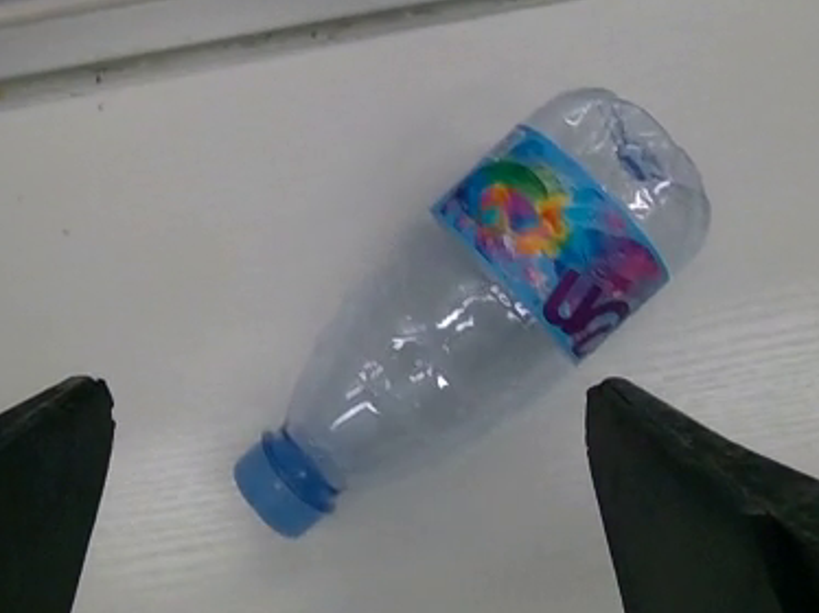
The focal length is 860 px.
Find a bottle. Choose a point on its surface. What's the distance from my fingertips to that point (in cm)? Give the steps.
Where the fingertips would meet: at (349, 386), depth ≈ 14.9 cm
Bottle: at (579, 215), depth ≈ 22.7 cm
Ahead = object depth - fingertip depth = 22.7 - 14.9 = 7.8 cm
Right of the fingertips ≈ 5.8 cm
Down from the fingertips ≈ -3.7 cm
Straight-line distance = √(ahead² + right² + down²) = √(7.8² + 5.8² + (-3.7)²) = 10.4 cm
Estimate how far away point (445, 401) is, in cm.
25.1
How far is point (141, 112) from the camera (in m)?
0.309
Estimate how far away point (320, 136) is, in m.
0.306
